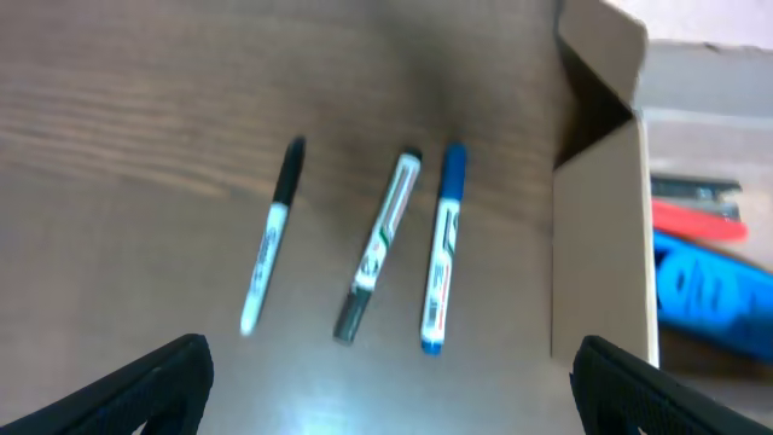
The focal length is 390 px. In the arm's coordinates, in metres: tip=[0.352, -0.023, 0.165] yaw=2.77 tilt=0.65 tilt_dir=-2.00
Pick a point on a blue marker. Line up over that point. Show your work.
Blue marker: pixel (452, 185)
Spot straight below the gripper: (374, 316)
Gap right in the image ≈ 0.051 m
Gap up in the image ≈ 0.089 m
Image right, in the arm's axes = (cos(yaw), sin(yaw)) = (cos(2.77), sin(2.77)) = (-0.932, 0.363)
Image up, in the arm's axes = (-sin(yaw), cos(yaw)) = (-0.363, -0.932)
Move = gap right × image right + gap up × image up = 0.051 × (-0.932, 0.363) + 0.089 × (-0.363, -0.932) = (-0.080, -0.064) m
New position = tip + move = (0.352, -0.023) + (-0.080, -0.064) = (0.272, -0.087) m
Length of the move = √((-0.080)² + (-0.064)²) = 0.102 m
Lined up before moving (within 0.02 m)? 0.102 ≥ 0.02, so no
